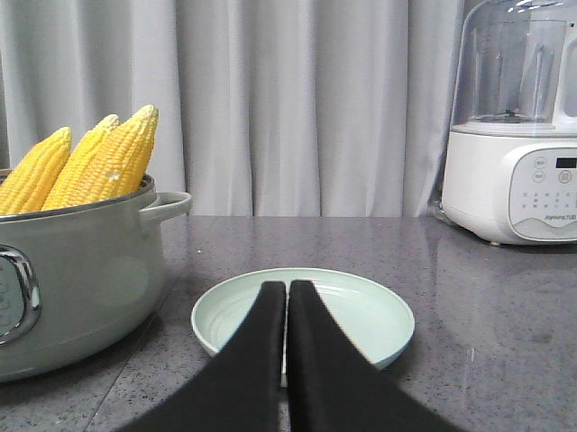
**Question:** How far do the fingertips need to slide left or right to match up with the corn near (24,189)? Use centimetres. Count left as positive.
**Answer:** 25.9

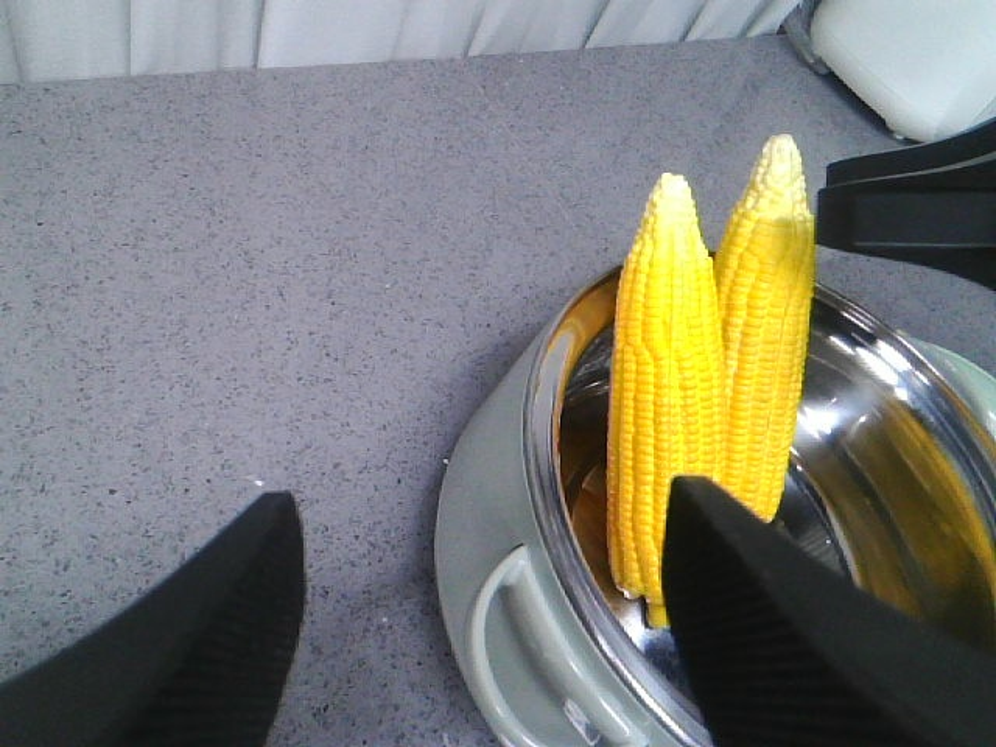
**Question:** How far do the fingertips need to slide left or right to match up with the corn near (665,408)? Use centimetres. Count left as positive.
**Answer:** -7.8

